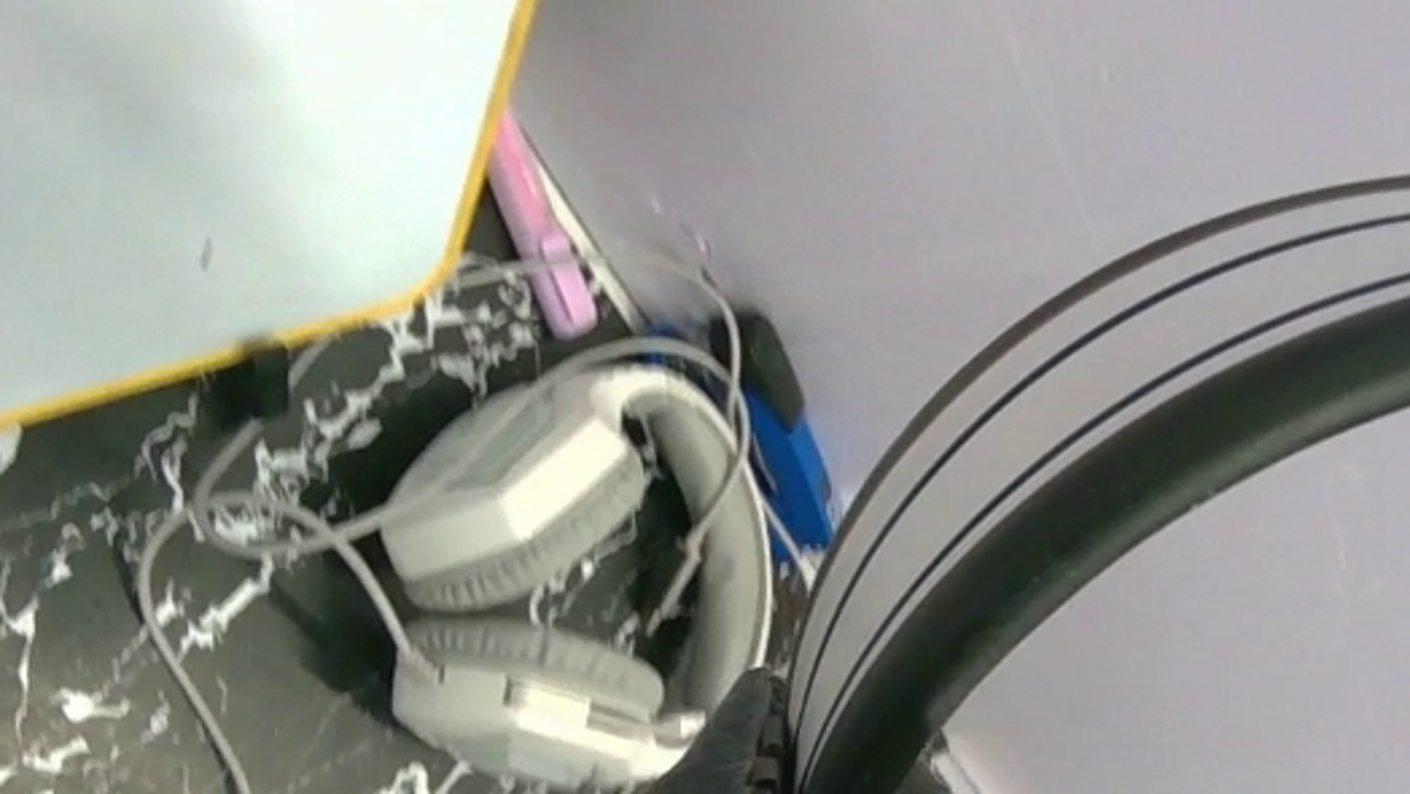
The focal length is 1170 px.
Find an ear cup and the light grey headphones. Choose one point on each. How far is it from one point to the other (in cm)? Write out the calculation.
Ear cup: at (469, 641), depth ≈ 43.3 cm
Light grey headphones: at (531, 701), depth ≈ 43.4 cm
Offset in the image plane ≈ 3.2 cm
Depth offset = 43.4 − 43.3 = 0.1 cm
Total distance = √(offset in the image plane² + depth offset²) = √(3.2² + 0.1²) = 3.2 cm
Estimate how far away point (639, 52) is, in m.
0.487
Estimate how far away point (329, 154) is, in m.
0.373
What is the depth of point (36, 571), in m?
0.395
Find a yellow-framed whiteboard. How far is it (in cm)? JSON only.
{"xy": [103, 130], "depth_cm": 30.9}
